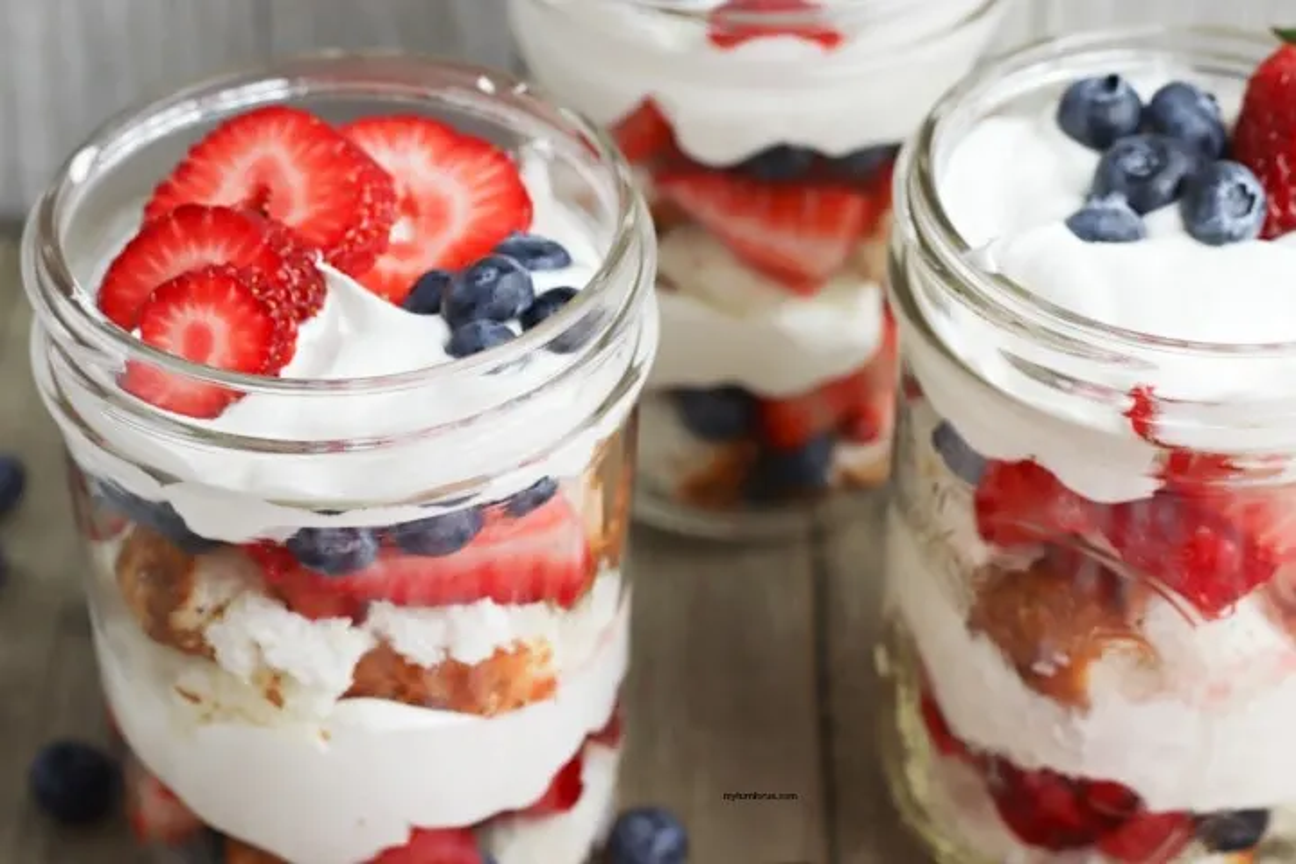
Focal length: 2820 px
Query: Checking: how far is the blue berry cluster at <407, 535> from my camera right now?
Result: 14.4 in
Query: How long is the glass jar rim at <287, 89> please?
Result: 3.4 in
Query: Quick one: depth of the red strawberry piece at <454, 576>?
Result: 14.5 in
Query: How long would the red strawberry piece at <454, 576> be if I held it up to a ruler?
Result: 1.7 in
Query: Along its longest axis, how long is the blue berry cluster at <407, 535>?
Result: 1.4 in
